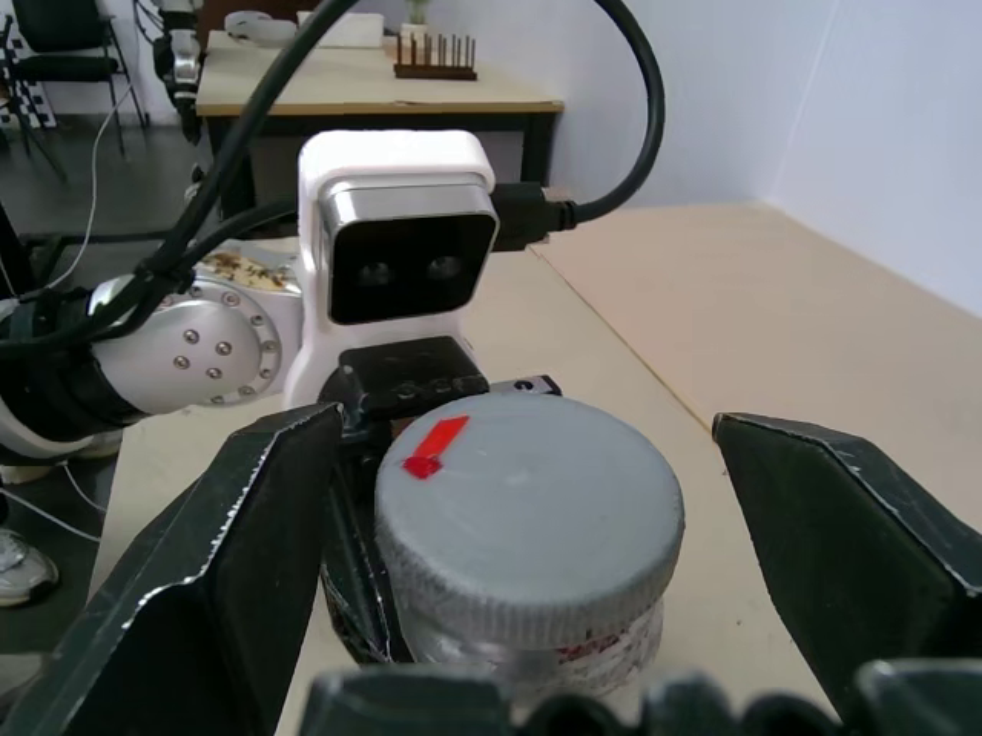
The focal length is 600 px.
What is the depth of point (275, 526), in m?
0.07
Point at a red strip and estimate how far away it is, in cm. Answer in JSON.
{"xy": [424, 463], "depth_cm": 9.8}
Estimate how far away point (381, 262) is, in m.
0.15
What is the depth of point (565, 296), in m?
0.59
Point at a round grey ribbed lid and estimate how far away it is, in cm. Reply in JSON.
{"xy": [540, 543], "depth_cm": 8.5}
